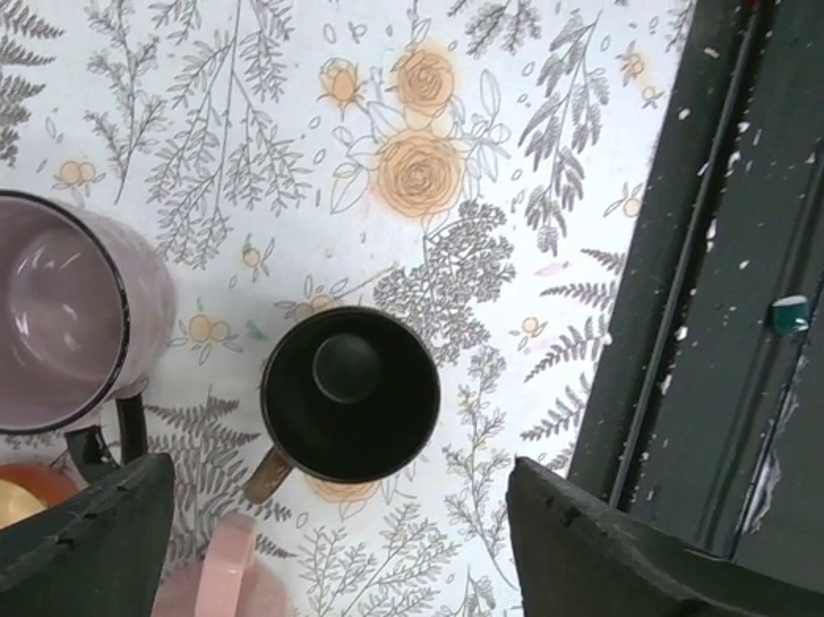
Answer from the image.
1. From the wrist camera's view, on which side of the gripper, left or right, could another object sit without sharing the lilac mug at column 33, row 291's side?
Right
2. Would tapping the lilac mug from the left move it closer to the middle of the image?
Yes
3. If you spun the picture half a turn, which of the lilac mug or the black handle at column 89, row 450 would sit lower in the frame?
The lilac mug
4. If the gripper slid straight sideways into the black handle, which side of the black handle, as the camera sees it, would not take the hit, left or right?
Left
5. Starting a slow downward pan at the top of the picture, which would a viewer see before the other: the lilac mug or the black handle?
The lilac mug
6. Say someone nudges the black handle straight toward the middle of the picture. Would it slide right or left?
Right
